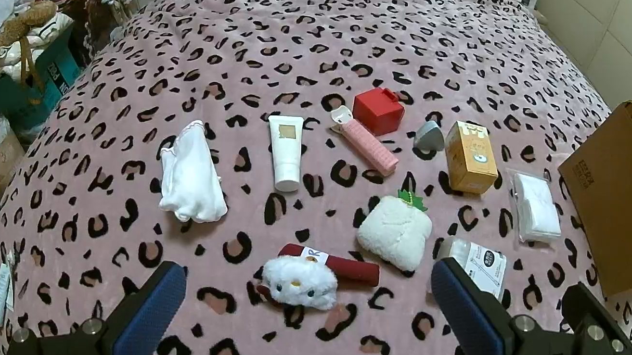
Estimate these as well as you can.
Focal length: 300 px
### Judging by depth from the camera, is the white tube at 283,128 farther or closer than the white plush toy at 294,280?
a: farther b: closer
a: farther

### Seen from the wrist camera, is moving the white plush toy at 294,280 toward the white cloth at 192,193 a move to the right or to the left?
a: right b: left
b: left

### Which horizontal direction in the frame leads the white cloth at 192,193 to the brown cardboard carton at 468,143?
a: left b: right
b: right

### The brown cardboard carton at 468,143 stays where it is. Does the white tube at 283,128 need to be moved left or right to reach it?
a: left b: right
b: right

